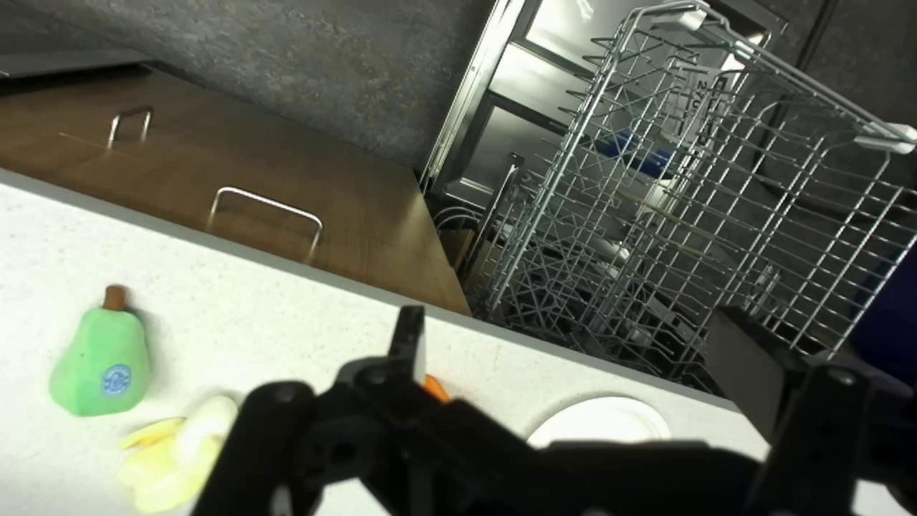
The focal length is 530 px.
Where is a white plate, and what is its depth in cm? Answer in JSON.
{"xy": [619, 420], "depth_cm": 56.6}
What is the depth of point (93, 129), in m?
0.610
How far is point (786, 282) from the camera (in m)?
0.918
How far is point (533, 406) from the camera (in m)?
0.540
